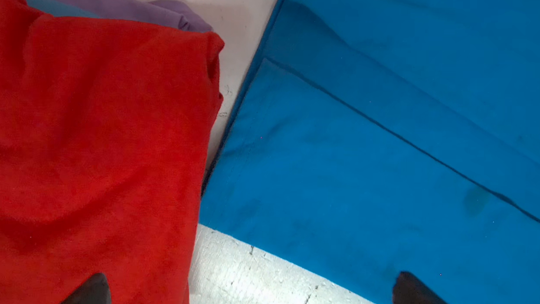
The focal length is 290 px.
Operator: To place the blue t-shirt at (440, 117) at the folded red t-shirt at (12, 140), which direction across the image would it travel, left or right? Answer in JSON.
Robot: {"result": "left"}
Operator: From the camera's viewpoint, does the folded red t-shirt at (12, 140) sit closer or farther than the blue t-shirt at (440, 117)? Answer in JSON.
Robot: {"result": "closer"}
